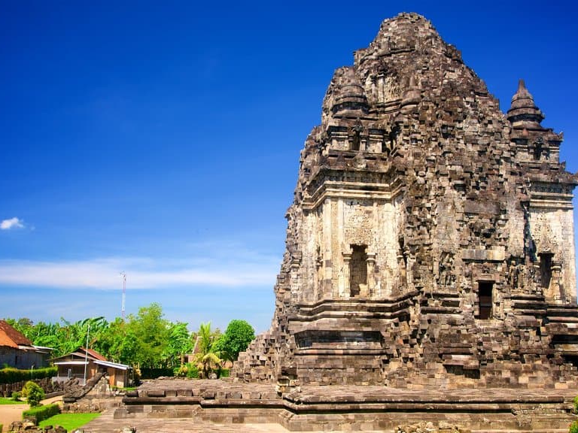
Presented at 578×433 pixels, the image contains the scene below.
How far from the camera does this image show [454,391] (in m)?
16.0

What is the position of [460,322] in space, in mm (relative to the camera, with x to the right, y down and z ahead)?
(4919, 3044, 18909)

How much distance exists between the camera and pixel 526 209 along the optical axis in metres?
22.0

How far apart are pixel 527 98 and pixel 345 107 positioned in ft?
26.6

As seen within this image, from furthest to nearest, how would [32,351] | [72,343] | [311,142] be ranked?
1. [72,343]
2. [32,351]
3. [311,142]

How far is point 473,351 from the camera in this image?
58.5ft

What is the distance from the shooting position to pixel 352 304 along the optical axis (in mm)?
21001

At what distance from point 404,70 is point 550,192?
23.8ft

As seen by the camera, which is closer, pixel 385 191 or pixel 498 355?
pixel 498 355

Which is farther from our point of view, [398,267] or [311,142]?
[311,142]

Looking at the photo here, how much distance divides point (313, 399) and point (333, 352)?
19.3 ft

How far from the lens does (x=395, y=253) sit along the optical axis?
21.8 m

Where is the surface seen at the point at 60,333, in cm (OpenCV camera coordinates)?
(-2307, 1183, 6794)

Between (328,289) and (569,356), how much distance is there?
7.97 metres

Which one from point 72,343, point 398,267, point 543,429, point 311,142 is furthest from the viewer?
point 72,343

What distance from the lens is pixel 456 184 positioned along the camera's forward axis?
20682mm

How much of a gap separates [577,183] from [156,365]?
4215cm

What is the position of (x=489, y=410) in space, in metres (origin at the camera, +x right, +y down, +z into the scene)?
(4.35, 4.20, 14.33)

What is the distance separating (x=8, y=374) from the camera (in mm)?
38938

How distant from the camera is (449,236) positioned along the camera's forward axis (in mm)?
20160

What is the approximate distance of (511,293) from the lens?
65.8 ft

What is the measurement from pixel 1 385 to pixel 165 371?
17.5m

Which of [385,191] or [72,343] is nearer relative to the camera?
[385,191]
